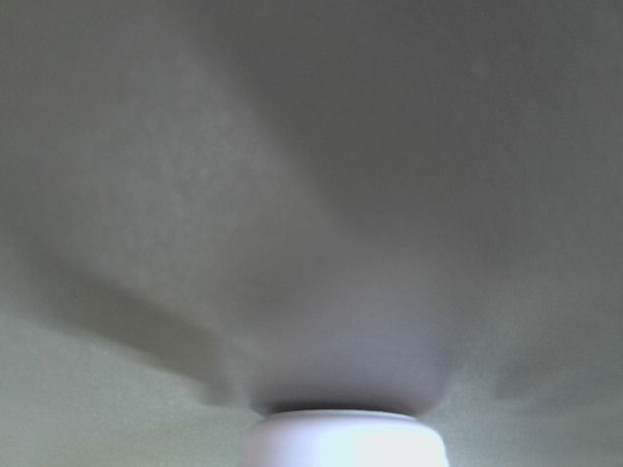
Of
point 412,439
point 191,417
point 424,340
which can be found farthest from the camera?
point 191,417

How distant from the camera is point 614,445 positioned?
0.505ft

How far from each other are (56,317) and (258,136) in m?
0.055

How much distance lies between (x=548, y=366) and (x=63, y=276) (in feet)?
0.286

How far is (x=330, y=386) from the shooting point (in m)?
0.103

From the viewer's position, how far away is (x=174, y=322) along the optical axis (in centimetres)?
7.7

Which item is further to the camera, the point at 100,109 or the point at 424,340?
the point at 424,340

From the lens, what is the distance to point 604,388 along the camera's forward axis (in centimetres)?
10.1

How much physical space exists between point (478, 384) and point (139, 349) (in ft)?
0.231

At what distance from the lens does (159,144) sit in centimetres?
4.4

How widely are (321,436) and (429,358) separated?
0.034 metres

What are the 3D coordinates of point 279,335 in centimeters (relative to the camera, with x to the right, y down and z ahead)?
(-0.6, 1.8, 8.1)

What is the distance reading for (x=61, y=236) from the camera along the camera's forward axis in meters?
0.057

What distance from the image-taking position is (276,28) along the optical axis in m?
0.034

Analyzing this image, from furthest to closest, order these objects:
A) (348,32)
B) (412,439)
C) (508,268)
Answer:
(412,439) > (508,268) > (348,32)

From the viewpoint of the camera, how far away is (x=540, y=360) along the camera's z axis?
87 millimetres

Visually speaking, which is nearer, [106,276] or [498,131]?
[498,131]

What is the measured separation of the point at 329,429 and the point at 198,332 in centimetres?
4.4

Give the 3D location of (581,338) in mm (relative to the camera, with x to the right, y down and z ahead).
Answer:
(46, 18, 79)

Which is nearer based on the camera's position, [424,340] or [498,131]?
[498,131]

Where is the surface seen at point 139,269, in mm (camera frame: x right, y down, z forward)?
(-23, 5, 63)

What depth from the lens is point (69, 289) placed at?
0.222 ft

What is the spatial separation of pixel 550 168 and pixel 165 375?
0.281 feet
